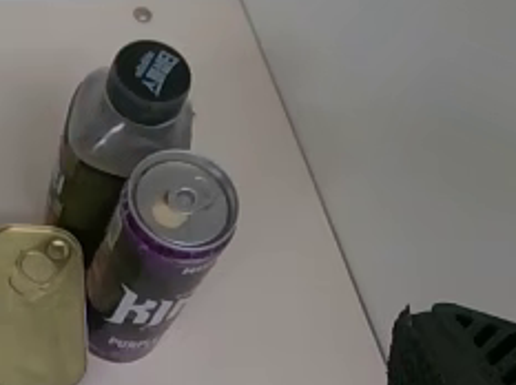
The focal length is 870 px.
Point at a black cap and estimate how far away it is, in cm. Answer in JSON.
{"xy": [147, 82], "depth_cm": 41.7}
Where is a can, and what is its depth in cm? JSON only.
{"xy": [178, 215], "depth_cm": 40.8}
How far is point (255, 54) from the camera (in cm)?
66.6
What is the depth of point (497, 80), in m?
0.454
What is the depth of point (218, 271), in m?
0.576
